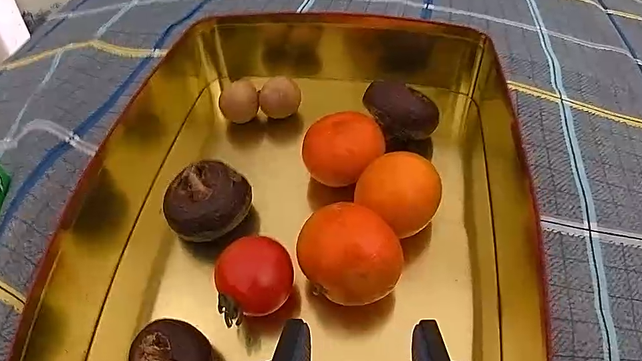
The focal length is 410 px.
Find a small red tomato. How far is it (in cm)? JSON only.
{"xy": [255, 269], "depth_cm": 14.6}
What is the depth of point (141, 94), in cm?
17.0
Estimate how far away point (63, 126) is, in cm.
21.1
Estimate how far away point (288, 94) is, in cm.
21.4
